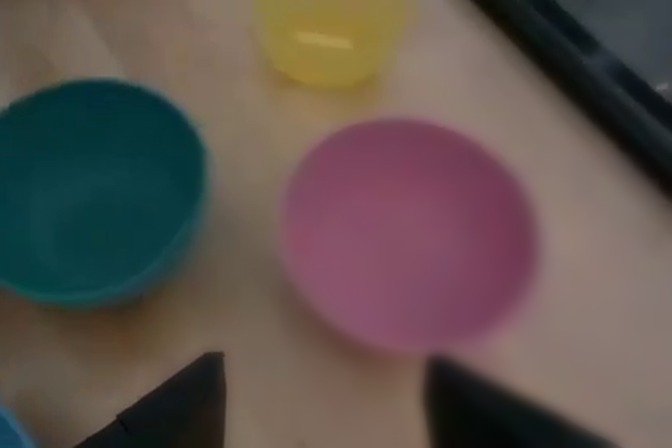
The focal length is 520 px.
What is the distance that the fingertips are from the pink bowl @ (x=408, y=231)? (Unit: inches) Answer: The gap from the gripper tips to the pink bowl @ (x=408, y=231) is around 10.8 in.
